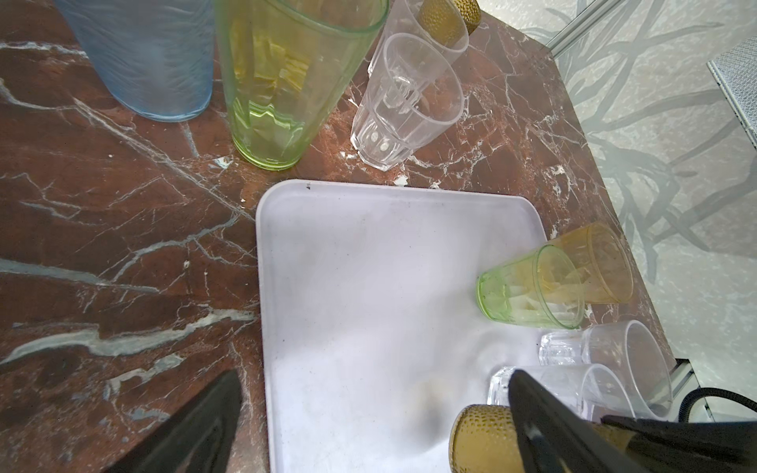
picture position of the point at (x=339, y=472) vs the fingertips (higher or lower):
lower
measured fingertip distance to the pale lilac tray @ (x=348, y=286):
137 mm
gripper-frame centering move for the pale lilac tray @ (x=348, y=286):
left by 24 mm, then down by 53 mm
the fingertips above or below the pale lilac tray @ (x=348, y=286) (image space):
below
